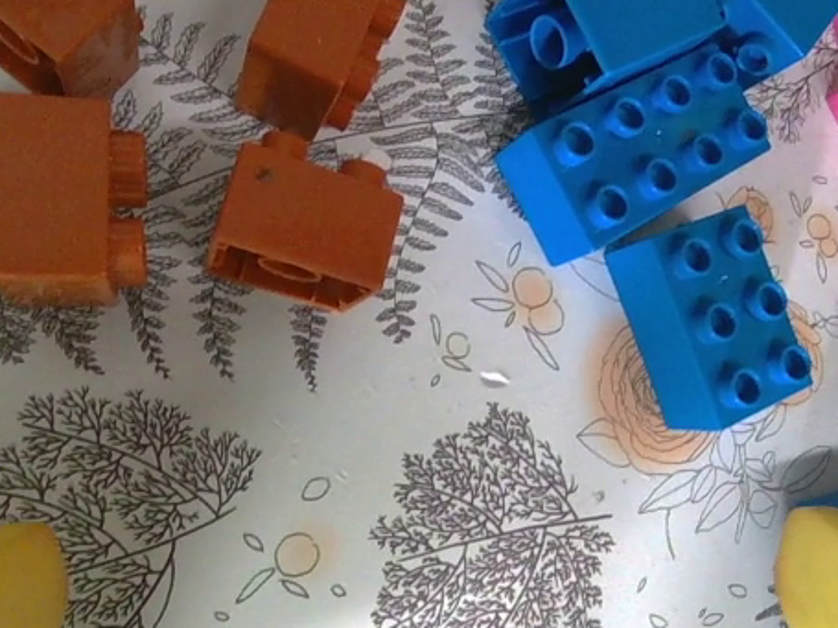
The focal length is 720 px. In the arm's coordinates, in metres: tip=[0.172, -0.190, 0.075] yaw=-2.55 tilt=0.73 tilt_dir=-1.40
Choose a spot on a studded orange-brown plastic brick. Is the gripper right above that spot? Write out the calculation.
Studded orange-brown plastic brick: at (332, 11)
Where the gripper would land: (318, 510)
Gap right in the picture ≈ -0.005 m
Gap up in the picture ≈ 0.095 m
Picture right, in the arm's axes = (cos(yaw), sin(yaw)) = (cos(-2.55), sin(-2.55)) = (-0.830, -0.558)
Picture up, in the arm's axes = (-sin(yaw), cos(yaw)) = (0.558, -0.830)
Move = gap right · picture right + gap up · picture up = -0.005 · (-0.830, -0.558) + 0.095 · (0.558, -0.830) = (0.057, -0.076) m
Goal = tip + move = (0.172, -0.190) + (0.057, -0.076) = (0.229, -0.266) m
Length of the move = √(0.057² + (-0.076)²) = 0.095 m
Lined up (within 0.02 m)? 0.095 ≥ 0.02, so no
